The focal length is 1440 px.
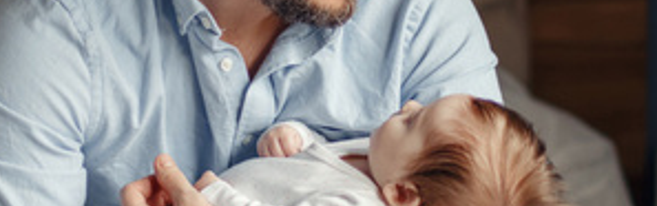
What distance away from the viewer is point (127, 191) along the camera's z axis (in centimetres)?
134

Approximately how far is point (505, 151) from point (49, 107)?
43cm

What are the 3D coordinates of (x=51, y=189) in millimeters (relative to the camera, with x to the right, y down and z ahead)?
(-261, 81, 1361)

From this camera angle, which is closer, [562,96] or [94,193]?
[94,193]

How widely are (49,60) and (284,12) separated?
0.76 ft

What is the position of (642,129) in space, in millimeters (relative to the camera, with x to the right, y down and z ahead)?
(612, 52, 2814)

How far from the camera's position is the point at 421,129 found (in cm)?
136

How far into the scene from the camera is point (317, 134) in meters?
1.51

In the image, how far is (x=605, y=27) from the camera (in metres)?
2.77

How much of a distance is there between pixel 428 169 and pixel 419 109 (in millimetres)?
93

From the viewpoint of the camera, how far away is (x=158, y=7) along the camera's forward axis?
146 cm

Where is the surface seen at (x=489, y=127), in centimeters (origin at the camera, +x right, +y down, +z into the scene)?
(15, 2, 135)

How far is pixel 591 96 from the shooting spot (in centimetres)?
282

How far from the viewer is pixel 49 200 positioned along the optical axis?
1362mm

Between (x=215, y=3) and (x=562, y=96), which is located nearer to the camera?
(x=215, y=3)

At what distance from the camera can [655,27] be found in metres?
2.82

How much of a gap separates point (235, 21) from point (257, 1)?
0.07m

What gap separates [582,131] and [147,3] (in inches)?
49.4

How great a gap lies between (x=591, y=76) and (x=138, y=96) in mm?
1532

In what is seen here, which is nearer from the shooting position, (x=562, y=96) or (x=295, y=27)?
(x=295, y=27)

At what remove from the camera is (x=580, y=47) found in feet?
9.18
